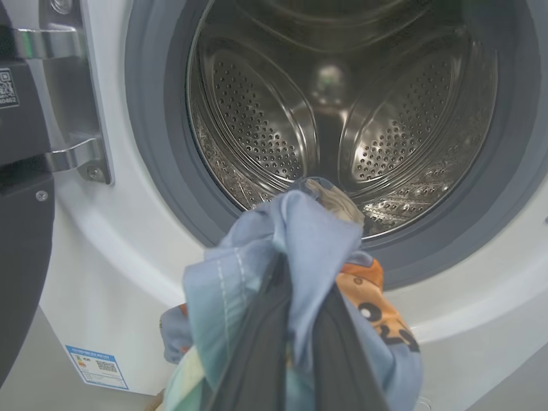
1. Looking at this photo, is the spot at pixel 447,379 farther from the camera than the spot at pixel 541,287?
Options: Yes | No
Yes
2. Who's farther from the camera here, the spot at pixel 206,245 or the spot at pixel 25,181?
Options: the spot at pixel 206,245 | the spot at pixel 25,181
the spot at pixel 206,245
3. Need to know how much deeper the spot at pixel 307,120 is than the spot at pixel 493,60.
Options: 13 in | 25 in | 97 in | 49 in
13 in
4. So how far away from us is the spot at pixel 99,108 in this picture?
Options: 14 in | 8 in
8 in
